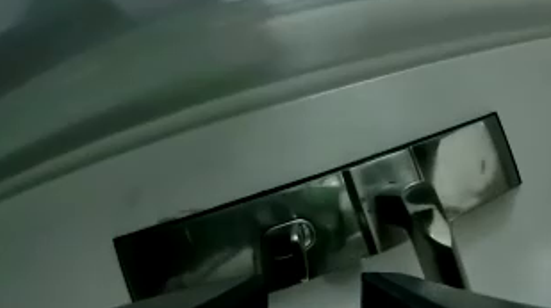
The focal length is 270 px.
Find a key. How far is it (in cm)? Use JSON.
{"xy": [289, 248], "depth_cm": 17.0}
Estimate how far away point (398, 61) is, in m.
0.222
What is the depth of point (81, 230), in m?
0.167
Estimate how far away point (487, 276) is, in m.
0.188
